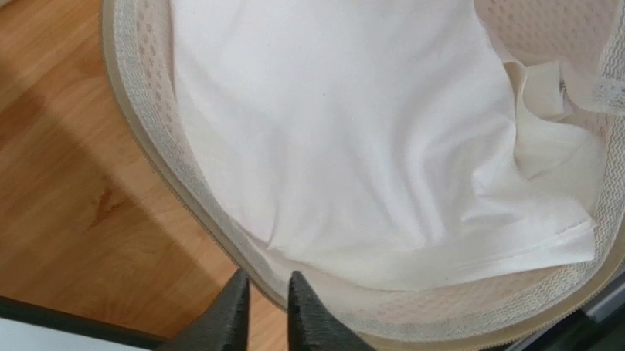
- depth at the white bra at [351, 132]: 23.2cm
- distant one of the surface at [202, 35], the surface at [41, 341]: The surface at [202, 35]
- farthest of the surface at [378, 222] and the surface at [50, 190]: The surface at [50, 190]
